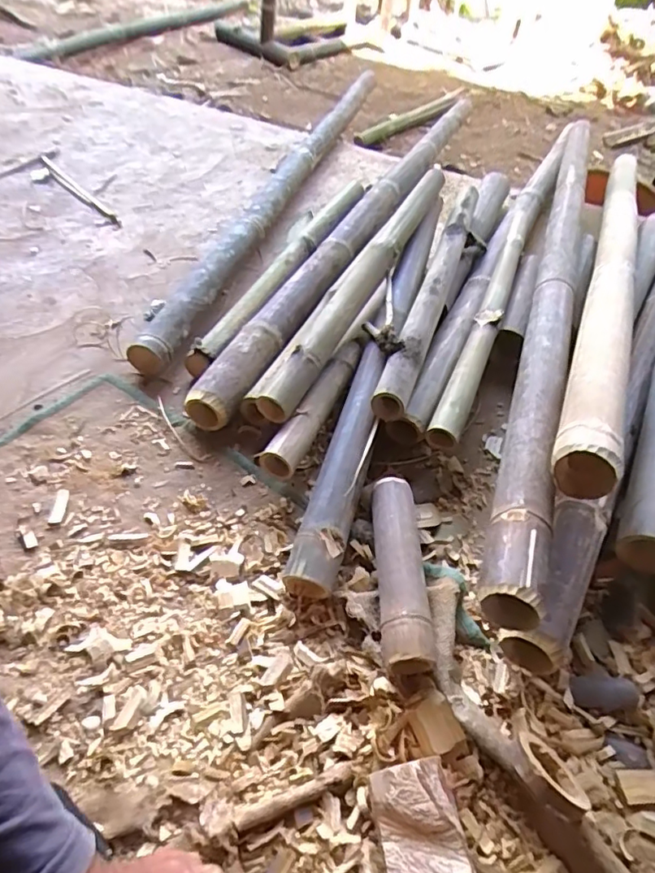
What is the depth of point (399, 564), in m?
0.591
